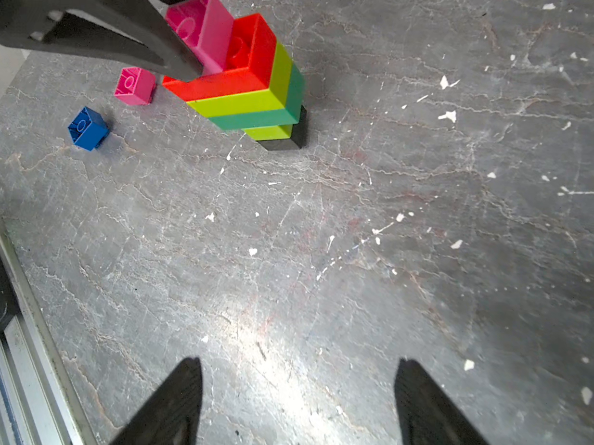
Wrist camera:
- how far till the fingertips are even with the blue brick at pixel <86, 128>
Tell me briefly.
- 27.7 centimeters.
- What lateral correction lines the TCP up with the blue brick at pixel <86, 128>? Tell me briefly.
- Just about 23.8 centimeters to the left.
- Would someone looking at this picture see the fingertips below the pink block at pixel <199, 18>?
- Yes.
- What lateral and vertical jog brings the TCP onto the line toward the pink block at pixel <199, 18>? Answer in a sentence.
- The move is 5.5 centimeters to the left and 8.6 centimeters up.
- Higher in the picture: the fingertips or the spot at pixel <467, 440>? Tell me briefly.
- The fingertips are higher in the picture.
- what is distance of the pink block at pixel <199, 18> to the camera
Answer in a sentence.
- I'd say 16.5 centimeters.
